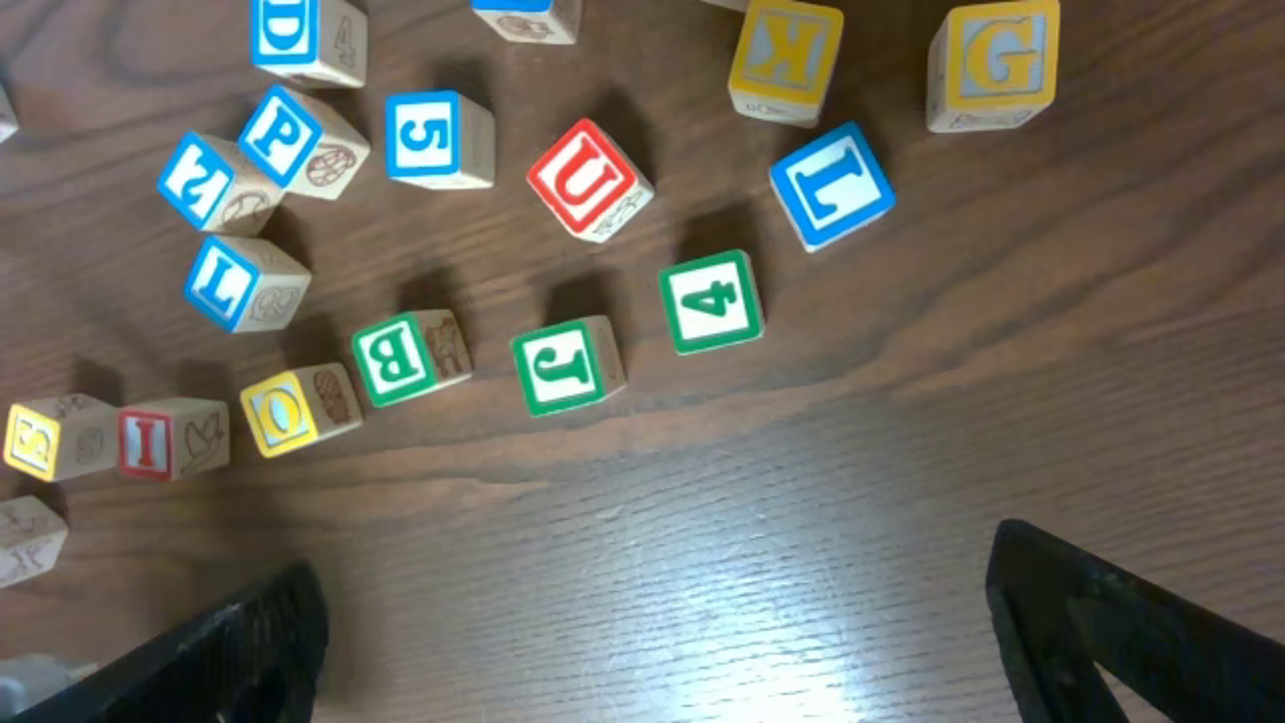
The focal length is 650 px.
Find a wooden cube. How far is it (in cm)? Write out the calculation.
Position in the image: (61, 438)
Endpoints: (60, 396), (60, 478)
Size in pixels = 478 − 396 = 82 px
Actual size ≈ 3.9 cm
Depth = focal length × actual size / size in pixels = 650 × 3.9 / 82 = 30.9 cm
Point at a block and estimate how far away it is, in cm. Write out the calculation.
Position in the image: (832, 187)
Endpoints: (785, 211), (877, 162)
Size in pixels = √((877 − 785)² + (211 − 162)²) = 104 px
Actual size ≈ 3.1 cm
Depth = focal length × actual size / size in pixels = 650 × 3.1 / 104 = 19.4 cm
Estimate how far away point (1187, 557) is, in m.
0.219
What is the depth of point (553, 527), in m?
0.272
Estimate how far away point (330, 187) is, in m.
0.272
